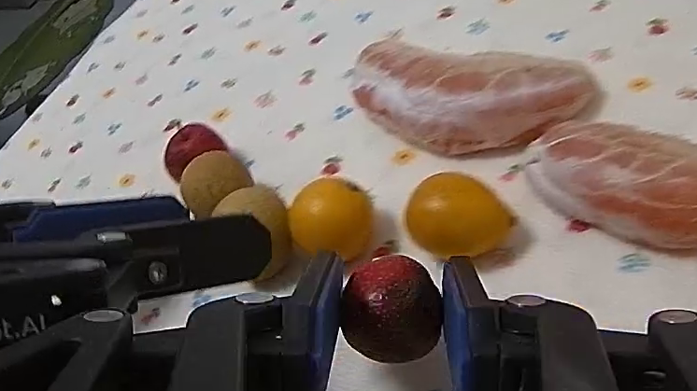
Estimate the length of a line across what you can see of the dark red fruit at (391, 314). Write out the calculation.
Real span: about 2.1 cm
Edge pixels: (391, 254), (391, 363)
Span in the image = 363 - 254 = 109 px
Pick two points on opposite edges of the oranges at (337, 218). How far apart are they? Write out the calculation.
Real span: about 2.5 cm
Edge pixels: (288, 209), (374, 225)
Span in the image = sqrt((374 - 288)^2 + (225 - 209)^2) = 87 px
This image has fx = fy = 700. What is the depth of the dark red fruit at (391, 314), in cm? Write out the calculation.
Depth = focal length * real span / span in the image = 700 * 2.1 / 109 = 13.5 cm
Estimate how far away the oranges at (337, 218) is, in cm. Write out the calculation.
Depth = focal length * real span / span in the image = 700 * 2.5 / 87 = 20.1 cm
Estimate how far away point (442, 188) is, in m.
0.187
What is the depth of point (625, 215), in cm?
16.5
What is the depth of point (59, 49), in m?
2.176
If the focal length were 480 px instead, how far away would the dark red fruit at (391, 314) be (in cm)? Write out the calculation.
Depth = focal length * real span / span in the image = 480 * 2.1 / 109 = 9.2 cm
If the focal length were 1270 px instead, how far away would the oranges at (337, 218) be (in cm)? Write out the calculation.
Depth = focal length * real span / span in the image = 1270 * 2.5 / 87 = 36.5 cm
